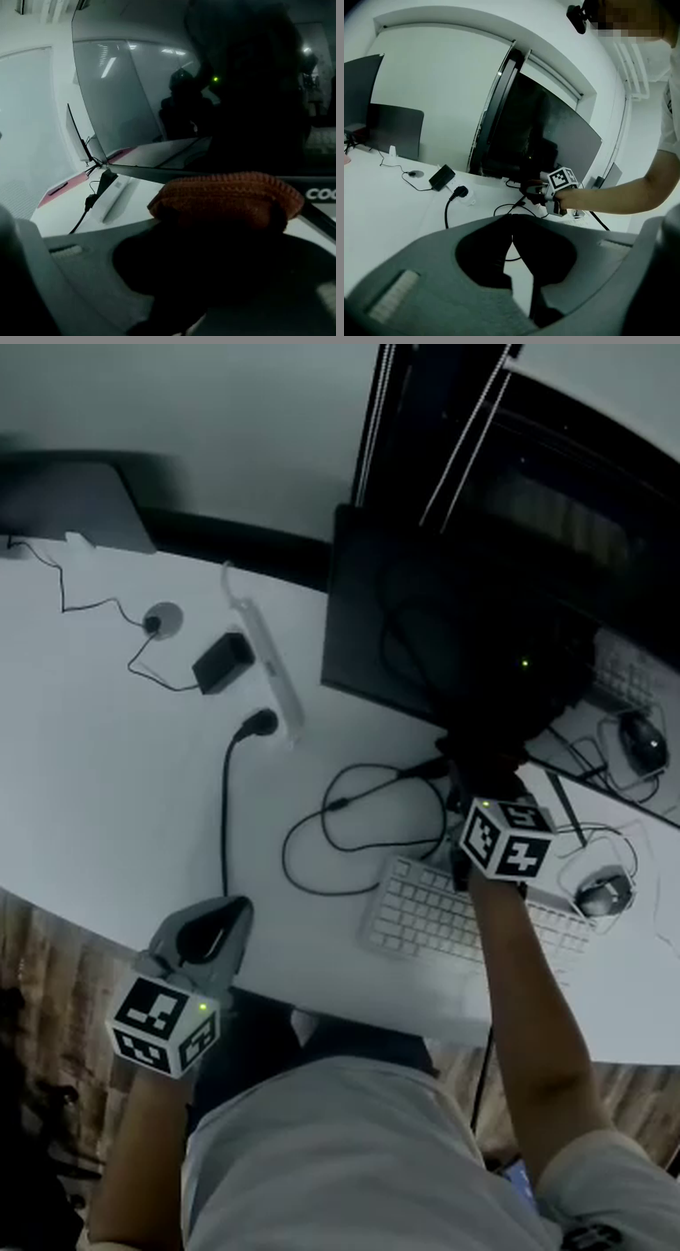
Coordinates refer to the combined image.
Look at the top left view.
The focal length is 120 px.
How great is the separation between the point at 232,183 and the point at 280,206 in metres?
0.034

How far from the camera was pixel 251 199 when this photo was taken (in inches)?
2.28

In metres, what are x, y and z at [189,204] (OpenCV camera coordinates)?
(0.015, 0.027, 0.083)

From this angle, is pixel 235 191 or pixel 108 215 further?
pixel 108 215

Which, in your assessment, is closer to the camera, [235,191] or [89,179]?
[235,191]

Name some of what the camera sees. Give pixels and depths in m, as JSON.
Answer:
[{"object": "cloth", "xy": [225, 201], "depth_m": 0.067}]

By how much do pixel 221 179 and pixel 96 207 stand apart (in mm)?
281

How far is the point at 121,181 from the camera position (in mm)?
359

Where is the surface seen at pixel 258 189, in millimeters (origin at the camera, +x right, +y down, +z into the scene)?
(52, 14, 56)

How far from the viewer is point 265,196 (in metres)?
0.054

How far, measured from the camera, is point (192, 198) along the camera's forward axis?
0.268ft

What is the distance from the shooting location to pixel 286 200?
0.046 m

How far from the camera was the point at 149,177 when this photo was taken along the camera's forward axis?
14.1 centimetres

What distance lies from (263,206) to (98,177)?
78.4 centimetres

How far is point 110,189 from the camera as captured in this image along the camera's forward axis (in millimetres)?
311

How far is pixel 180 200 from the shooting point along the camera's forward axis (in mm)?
87

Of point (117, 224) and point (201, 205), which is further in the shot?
point (117, 224)
